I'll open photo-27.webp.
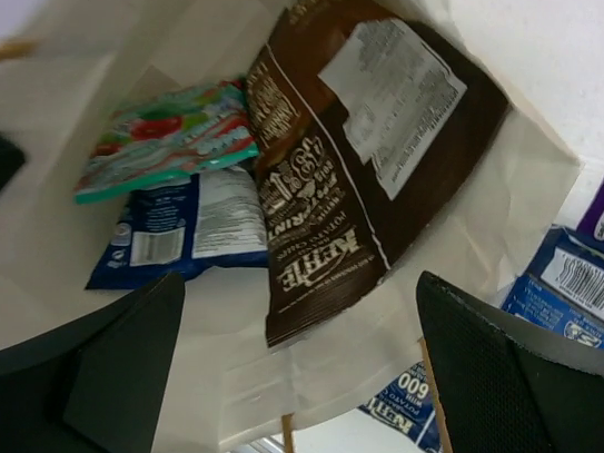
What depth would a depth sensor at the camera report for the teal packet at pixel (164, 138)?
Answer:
0.355 m.
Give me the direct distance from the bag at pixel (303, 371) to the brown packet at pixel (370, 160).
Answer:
0.122 m.
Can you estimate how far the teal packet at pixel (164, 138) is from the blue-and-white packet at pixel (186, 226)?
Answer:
0.074 m.
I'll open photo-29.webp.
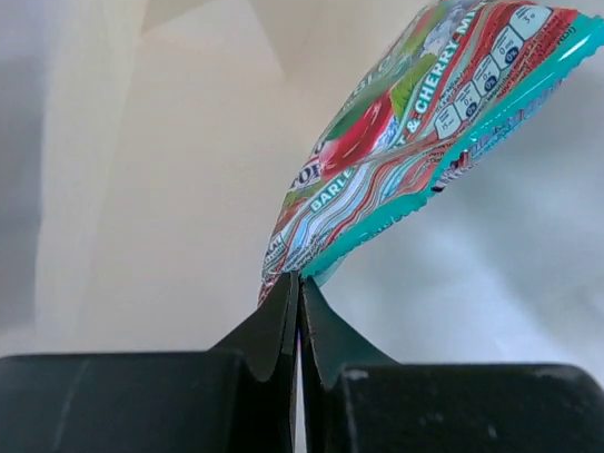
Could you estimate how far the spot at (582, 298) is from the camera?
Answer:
0.212 m.
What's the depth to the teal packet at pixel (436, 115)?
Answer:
0.126 m.
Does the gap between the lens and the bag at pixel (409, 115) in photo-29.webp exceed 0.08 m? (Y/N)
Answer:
Y.
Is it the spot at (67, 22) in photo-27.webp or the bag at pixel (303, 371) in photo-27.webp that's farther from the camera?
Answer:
The bag at pixel (303, 371) in photo-27.webp.
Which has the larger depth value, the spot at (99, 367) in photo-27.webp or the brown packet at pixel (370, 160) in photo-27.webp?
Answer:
The brown packet at pixel (370, 160) in photo-27.webp.
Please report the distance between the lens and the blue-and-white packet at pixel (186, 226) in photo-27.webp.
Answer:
0.360 m.
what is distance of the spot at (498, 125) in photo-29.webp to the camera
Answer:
0.112 m.
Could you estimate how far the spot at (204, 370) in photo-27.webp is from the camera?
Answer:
0.276 m.
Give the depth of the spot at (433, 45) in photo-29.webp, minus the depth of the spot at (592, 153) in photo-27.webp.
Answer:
-0.167 m.
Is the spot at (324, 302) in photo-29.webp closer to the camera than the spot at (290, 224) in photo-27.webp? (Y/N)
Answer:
Y.
